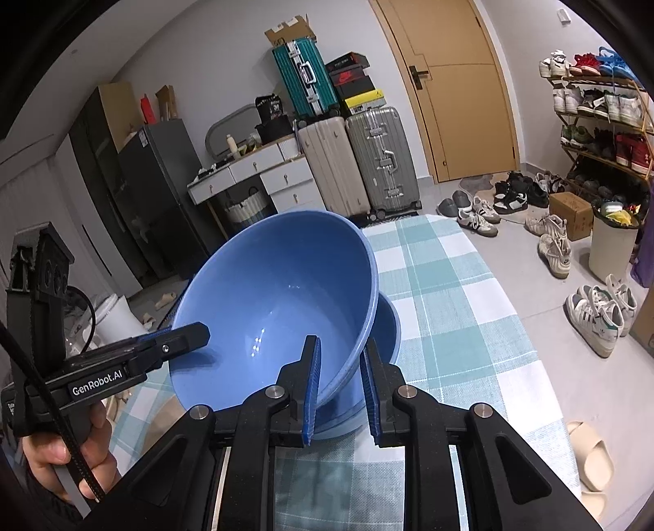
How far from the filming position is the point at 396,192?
1.678m

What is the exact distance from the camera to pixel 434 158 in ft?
6.610

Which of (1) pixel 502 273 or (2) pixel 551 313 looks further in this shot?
(1) pixel 502 273

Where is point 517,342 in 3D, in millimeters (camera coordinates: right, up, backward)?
(217, -74, -242)

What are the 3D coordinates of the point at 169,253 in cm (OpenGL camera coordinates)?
(-174.0, 29.9, -213.8)

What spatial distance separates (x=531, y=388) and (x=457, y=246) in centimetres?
30.6

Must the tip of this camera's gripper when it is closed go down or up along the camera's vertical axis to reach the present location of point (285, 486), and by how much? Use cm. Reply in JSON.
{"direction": "down", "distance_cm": 18.4}

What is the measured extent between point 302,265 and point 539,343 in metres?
0.884

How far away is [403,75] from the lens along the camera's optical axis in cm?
155.5

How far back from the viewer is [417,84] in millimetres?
1603

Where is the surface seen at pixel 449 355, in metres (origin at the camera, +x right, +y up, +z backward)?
(0.134, -0.089, -0.272)

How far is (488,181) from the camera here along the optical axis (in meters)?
1.807

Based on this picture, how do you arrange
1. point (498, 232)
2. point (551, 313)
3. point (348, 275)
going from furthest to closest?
1. point (498, 232)
2. point (551, 313)
3. point (348, 275)

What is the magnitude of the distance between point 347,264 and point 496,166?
264.0cm

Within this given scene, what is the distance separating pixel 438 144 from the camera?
6.313 ft

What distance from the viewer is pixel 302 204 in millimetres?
1817

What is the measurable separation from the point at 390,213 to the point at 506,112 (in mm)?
1727

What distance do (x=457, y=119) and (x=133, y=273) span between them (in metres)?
4.053

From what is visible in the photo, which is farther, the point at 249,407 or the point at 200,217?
the point at 200,217

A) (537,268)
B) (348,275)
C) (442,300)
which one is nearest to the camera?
(348,275)

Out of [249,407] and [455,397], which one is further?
[455,397]

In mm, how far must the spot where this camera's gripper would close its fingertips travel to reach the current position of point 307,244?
107

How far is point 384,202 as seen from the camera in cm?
172.9

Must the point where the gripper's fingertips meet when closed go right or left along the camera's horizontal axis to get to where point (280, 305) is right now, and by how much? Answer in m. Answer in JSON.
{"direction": "left", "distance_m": 0.055}

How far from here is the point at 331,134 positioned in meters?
1.468

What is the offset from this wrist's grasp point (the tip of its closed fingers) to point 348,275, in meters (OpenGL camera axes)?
(0.006, 0.042, -0.053)

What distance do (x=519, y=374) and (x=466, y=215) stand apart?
135.6 centimetres
